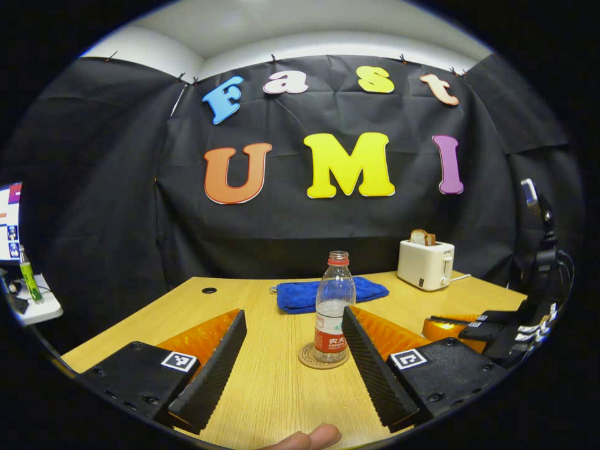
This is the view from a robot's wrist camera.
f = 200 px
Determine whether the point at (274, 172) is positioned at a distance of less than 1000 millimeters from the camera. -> Yes
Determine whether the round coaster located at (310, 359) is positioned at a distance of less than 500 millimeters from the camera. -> Yes
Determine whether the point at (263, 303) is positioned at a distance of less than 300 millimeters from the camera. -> No
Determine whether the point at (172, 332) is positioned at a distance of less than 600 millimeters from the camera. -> Yes
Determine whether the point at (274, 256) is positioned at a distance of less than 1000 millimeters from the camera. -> Yes
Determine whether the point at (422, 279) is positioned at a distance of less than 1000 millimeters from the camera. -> Yes
